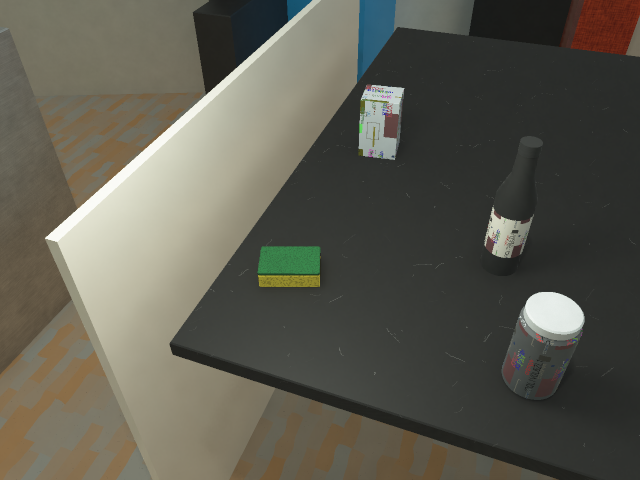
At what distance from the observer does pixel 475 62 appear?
1.509 metres

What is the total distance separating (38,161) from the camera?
5.884 ft

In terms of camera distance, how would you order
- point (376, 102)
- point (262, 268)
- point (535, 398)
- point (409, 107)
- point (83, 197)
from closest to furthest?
point (535, 398) < point (262, 268) < point (376, 102) < point (409, 107) < point (83, 197)

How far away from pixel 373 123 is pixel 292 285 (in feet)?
1.343

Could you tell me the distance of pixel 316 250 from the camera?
0.905 meters

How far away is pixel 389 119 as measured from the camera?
110.1 centimetres

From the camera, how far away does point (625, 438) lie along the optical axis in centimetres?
68.9

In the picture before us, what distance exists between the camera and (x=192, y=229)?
1056 millimetres

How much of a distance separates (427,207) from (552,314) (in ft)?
1.351

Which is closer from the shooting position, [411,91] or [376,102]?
[376,102]

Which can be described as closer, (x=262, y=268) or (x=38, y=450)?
(x=262, y=268)

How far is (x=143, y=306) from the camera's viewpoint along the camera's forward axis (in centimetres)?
95.6

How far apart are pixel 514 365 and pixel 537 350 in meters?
0.054

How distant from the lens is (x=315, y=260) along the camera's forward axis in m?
0.887

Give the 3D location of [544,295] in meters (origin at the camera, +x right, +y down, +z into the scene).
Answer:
(0.274, 0.068, 0.684)

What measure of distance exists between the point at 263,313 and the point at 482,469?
1061 mm

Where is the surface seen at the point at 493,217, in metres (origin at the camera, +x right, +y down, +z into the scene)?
(0.264, -0.034, 0.852)
